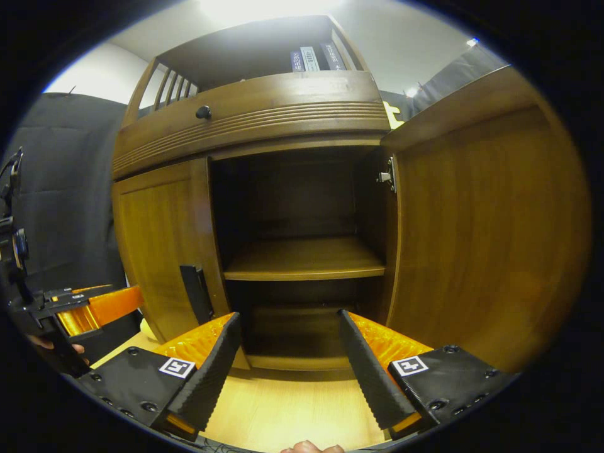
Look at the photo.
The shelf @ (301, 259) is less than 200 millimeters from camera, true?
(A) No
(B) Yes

(A) No

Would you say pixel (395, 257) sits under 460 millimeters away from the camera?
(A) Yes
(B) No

(A) Yes

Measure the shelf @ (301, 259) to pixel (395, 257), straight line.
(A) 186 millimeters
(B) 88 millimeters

(A) 186 millimeters

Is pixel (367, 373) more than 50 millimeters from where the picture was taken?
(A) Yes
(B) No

(A) Yes

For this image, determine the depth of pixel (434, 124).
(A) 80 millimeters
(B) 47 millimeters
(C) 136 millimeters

(C) 136 millimeters

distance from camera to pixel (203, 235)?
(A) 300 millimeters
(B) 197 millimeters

(A) 300 millimeters

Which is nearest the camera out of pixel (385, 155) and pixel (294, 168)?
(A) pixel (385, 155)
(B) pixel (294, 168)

(A) pixel (385, 155)

